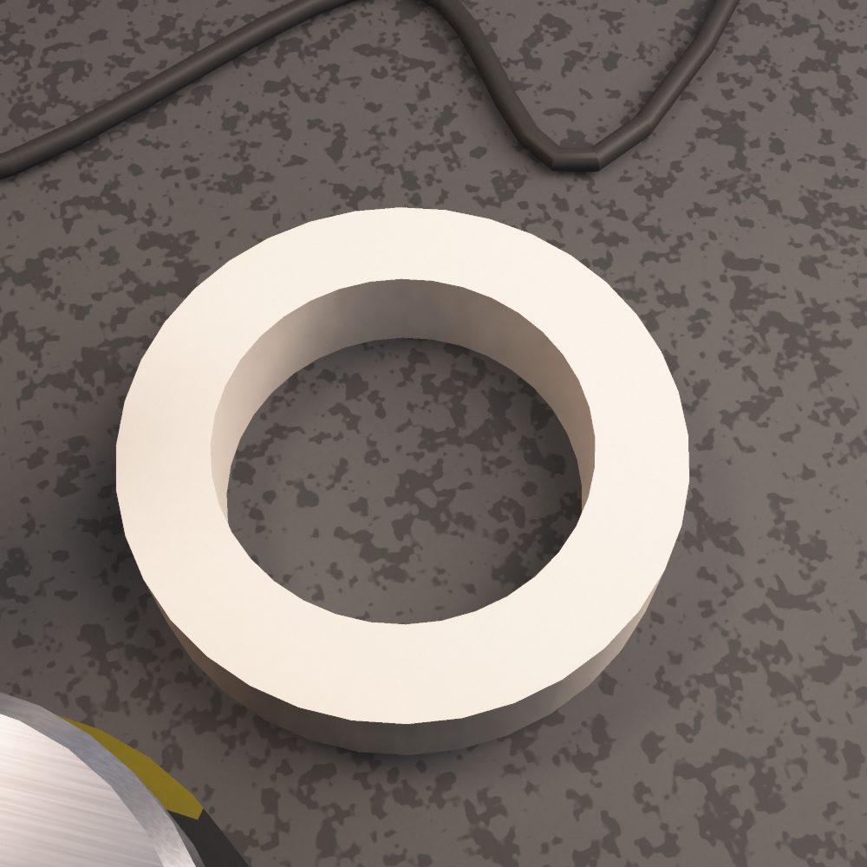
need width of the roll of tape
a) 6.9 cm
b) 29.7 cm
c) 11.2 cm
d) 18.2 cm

c

